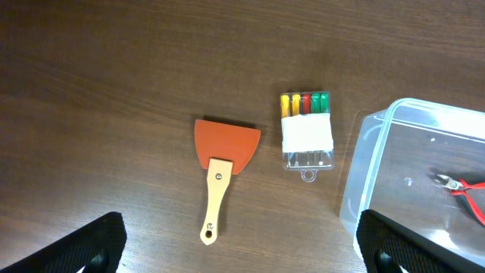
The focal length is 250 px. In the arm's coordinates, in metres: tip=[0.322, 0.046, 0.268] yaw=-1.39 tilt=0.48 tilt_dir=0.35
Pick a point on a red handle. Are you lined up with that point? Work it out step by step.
Red handle: at (465, 199)
Going straight down, the gripper lands at: (258, 162)
Offset right in the image ≈ 0.296 m
Offset up in the image ≈ -0.047 m
Image right, in the arm's axes = (cos(yaw), sin(yaw)) = (cos(-1.39), sin(-1.39)) = (0.180, -0.984)
Image up, in the arm's axes = (-sin(yaw), cos(yaw)) = (0.984, 0.180)
Move = offset right × image right + offset up × image up = 0.296 × (0.180, -0.984) + (-0.047) × (0.984, 0.180) = (0.007, -0.300) m
New position = tip + move = (0.322, 0.046) + (0.007, -0.300) = (0.329, -0.254) m
Distance to move = √(0.007² + (-0.300)²) = 0.300 m
Lined up (within 0.02 m)? 0.300 ≥ 0.02, so no
